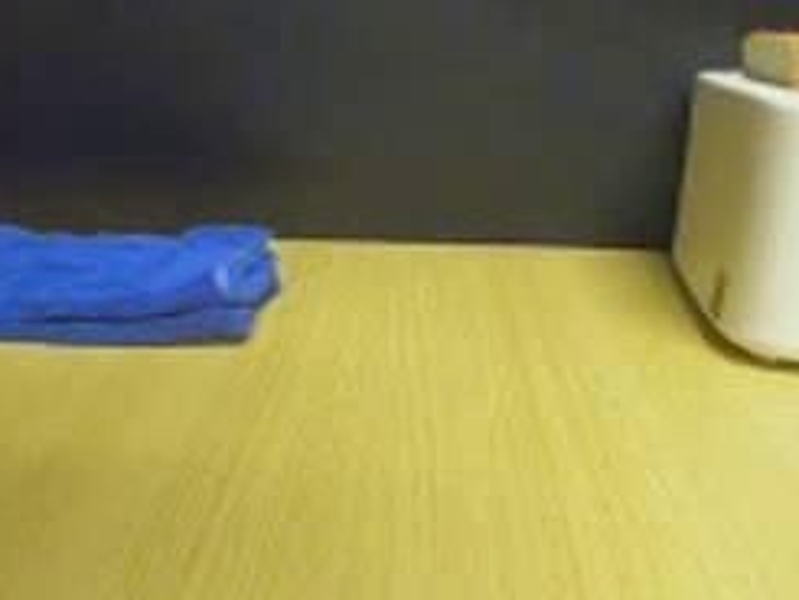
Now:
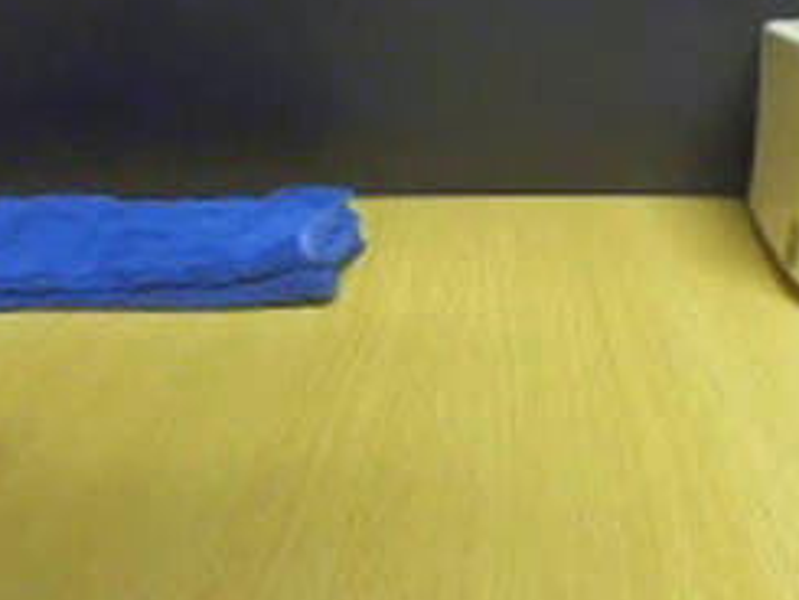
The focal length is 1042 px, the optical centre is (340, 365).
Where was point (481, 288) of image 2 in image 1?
[399, 331]
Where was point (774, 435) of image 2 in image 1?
[701, 481]
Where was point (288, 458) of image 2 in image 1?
[198, 492]
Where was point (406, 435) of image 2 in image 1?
[320, 472]
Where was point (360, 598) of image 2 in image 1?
out of view
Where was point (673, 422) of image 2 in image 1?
[597, 466]
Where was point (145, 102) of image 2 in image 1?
[68, 129]
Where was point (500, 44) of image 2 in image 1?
[431, 85]
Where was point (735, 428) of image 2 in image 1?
[661, 473]
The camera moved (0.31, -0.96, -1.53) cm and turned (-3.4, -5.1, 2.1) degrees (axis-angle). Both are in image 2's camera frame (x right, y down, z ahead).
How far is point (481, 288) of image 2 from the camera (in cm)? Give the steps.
Same point in image 1: (399, 331)
Lens distortion: too large to triangulate
Estimated depth ≈ 58.9 cm
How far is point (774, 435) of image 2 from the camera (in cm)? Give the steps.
Same point in image 1: (701, 481)
Lens distortion: too large to triangulate
Estimated depth ≈ 41.7 cm
